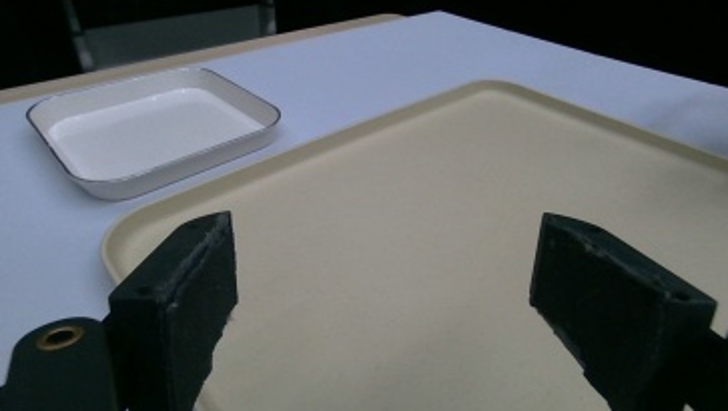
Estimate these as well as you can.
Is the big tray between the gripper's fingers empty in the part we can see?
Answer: Yes, nothing is lying on the visible part of it.
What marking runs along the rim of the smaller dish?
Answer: A thin dark line
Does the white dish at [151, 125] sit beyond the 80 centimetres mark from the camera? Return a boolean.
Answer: false
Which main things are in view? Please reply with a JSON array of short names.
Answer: ["white dish", "beige tray", "white tabletop", "black gripper fingers"]
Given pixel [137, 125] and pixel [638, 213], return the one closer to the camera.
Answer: pixel [638, 213]
